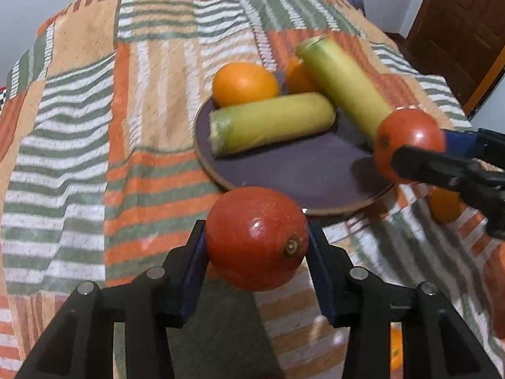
the red tomato seen at (256, 235) range from camera: 3.5in
line length the red tomato seen at (256, 235) to the patchwork cloth seen at (88, 181): 7.0in
the red tomato seen at (256, 235) width estimate: 1.7in
distance camera to the patchwork cloth seen at (88, 181): 7.2in
